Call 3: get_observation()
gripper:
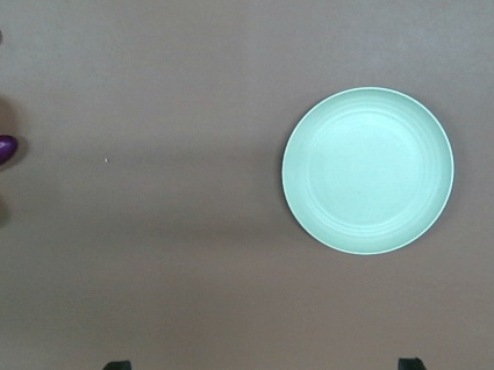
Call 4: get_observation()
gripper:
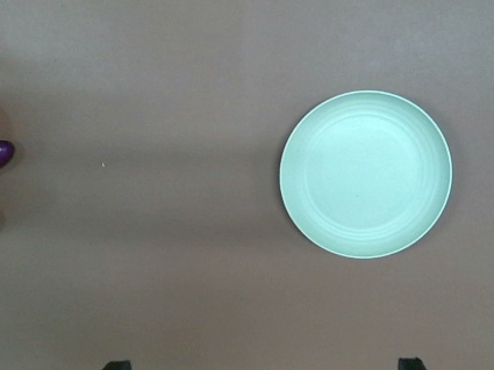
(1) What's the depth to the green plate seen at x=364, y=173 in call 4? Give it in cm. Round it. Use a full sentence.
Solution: The distance from the camera to the green plate seen at x=364, y=173 in call 4 comes out to 59 cm.
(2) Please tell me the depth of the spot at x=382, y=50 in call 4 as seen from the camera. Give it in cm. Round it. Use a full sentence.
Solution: Along the camera's viewing axis, the spot at x=382, y=50 in call 4 is 56 cm out.
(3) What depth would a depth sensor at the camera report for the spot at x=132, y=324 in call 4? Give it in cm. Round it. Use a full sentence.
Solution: The spot at x=132, y=324 in call 4 appears at a camera distance of 71 cm.
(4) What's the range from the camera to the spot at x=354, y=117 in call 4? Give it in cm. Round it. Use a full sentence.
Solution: In camera coordinates, the spot at x=354, y=117 in call 4 has a depth of 58 cm.
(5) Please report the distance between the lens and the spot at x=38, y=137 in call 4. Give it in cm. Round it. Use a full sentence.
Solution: The distance from the camera to the spot at x=38, y=137 in call 4 comes out to 67 cm.
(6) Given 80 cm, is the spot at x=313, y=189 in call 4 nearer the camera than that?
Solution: yes
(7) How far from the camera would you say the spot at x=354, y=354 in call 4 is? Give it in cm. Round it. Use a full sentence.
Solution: The spot at x=354, y=354 in call 4 sits 65 cm from the camera.
